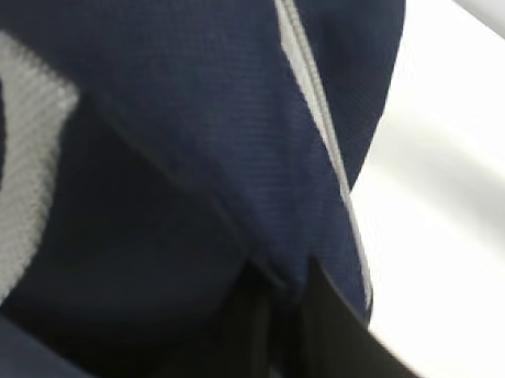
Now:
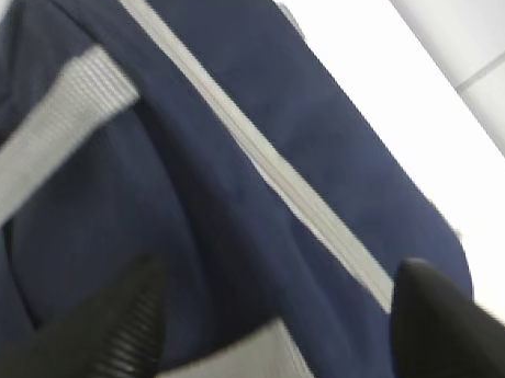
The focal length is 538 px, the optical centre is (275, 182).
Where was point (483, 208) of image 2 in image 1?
[490, 91]
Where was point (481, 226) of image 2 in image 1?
[493, 109]
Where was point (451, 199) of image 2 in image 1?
[452, 91]
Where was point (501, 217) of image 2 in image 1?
out of view
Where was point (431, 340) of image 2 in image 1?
on the gripper
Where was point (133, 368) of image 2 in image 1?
on the gripper
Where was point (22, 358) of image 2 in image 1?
on the gripper
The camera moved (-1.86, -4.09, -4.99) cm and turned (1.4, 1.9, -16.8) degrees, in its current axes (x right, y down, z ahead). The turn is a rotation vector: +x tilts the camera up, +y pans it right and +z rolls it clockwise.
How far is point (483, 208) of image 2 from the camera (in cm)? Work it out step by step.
Same point in image 1: (490, 91)
Lens distortion: small
With the camera's turn undone = (490, 91) rotated by (-1.4, -1.9, 16.8) degrees = (484, 168)
Parallax in y = 168 - 208 = -40 px
Pixels from centre = 168 - 182 = -14 px
Depth = (focal length · move down - pixels from centre · move ahead) / parallax = (538 · (-4.09) - (-14) · (-4.99)) / (-40) = (-2200.42 - 69.86) / (-40) = -2270.28 / (-40) = 56.8 cm
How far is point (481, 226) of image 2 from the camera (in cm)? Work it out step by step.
Same point in image 1: (493, 109)
Lens distortion: small
With the camera's turn undone = (493, 109) rotated by (-1.4, -1.9, 16.8) degrees = (482, 186)
Parallax in y = 186 - 226 = -40 px
Pixels from centre = 186 - 182 = 4 px
Depth = (focal length · move down - pixels from centre · move ahead) / parallax = (538 · (-4.09) - 4 · (-4.99)) / (-40) = (-2200.42 - (-19.96)) / (-40) = -2180.46 / (-40) = 54.5 cm
